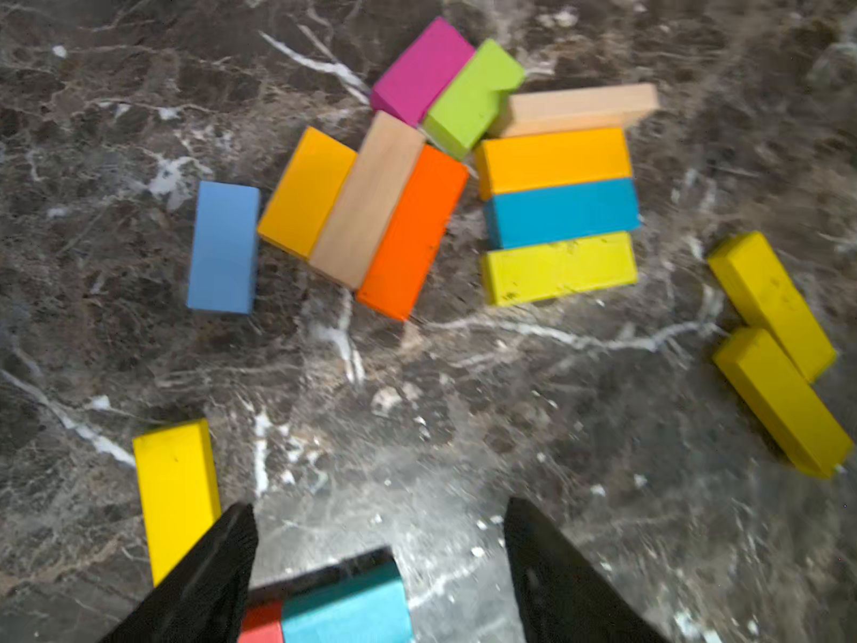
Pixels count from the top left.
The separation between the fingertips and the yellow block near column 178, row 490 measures 119 millimetres.
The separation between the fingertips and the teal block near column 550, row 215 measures 182 millimetres.
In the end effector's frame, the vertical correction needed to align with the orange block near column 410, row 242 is 32 millimetres up.
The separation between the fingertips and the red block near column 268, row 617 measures 128 millimetres.
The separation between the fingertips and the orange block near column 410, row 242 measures 132 millimetres.
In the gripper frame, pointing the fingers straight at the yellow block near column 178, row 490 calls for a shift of 91 millimetres left and 56 millimetres down.
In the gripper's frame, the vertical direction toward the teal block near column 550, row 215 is up.
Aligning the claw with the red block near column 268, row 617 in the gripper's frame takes 51 millimetres left and 113 millimetres down.
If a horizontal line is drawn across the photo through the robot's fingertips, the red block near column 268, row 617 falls below it.
